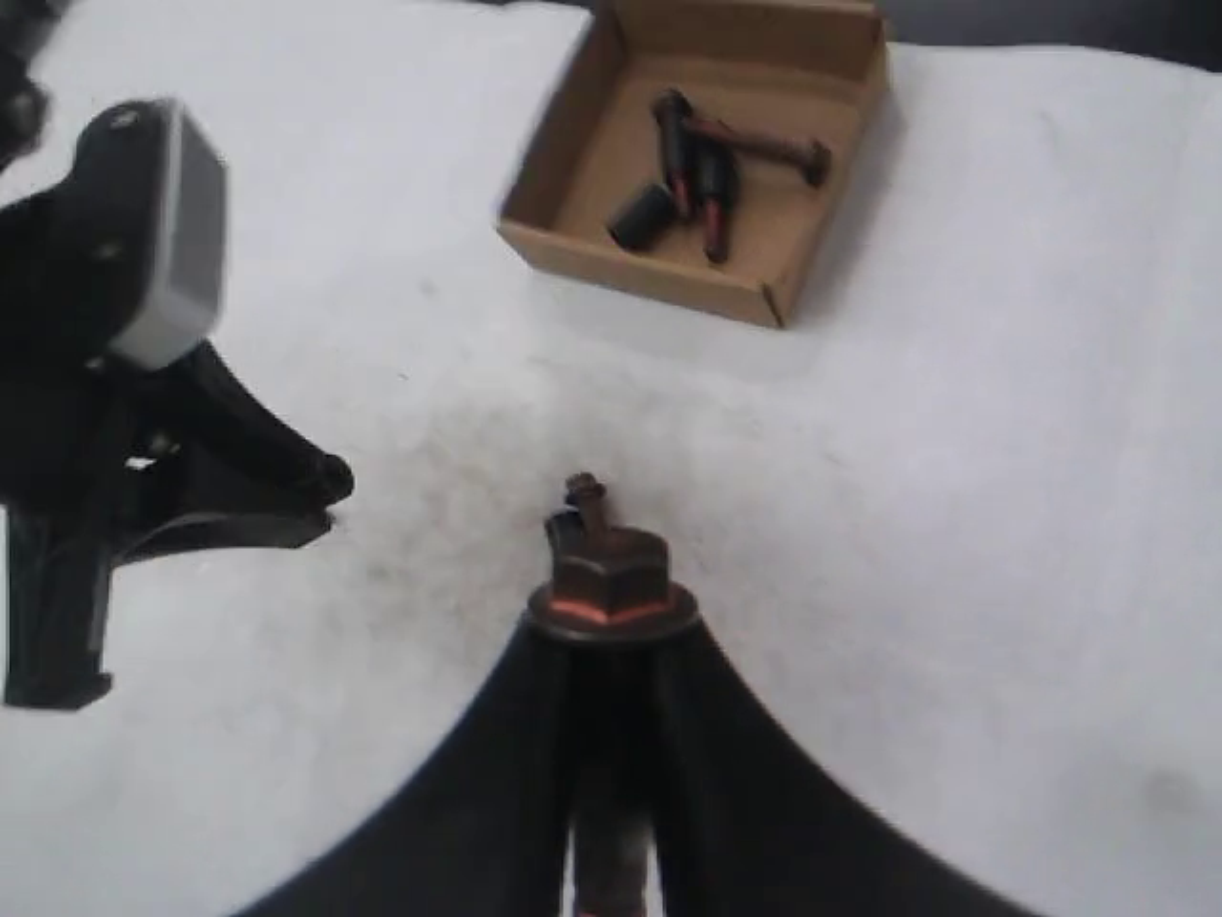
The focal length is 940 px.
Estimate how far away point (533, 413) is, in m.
0.475
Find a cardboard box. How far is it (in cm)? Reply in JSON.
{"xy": [791, 67], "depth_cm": 49.5}
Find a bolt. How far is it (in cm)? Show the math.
Location: (812, 157)
Endpoints: (709, 118), (829, 169)
Span in pixels = √((829 − 709)² + (169 − 118)²) = 130 px
Physical span ≈ 6.7 cm
Depth = focal length × physical span / span in pixels = 940 × 6.7 / 130 = 48.4 cm
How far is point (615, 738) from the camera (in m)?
0.109
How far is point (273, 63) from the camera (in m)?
0.658
